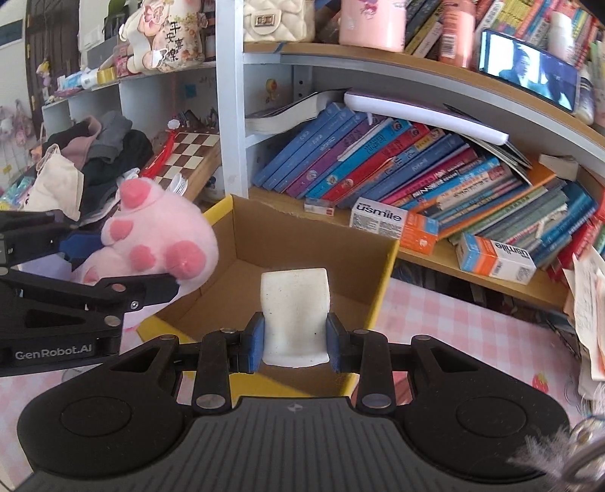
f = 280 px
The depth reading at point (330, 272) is 386 mm.
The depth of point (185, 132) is 544 mm.
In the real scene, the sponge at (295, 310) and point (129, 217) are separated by 117 mm, point to point.
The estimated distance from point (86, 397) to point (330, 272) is 354 mm.
